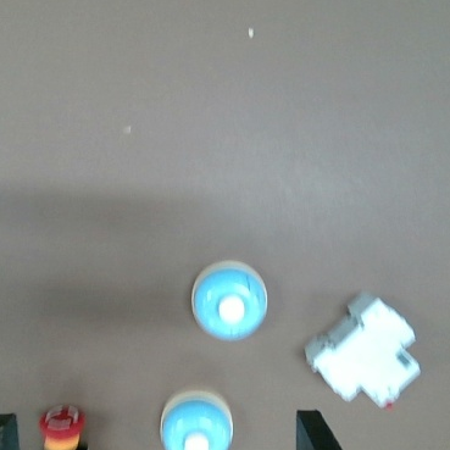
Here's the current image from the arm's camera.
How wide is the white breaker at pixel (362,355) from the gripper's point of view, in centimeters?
7.9 cm.
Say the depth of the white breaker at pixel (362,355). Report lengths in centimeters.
37.6 cm.
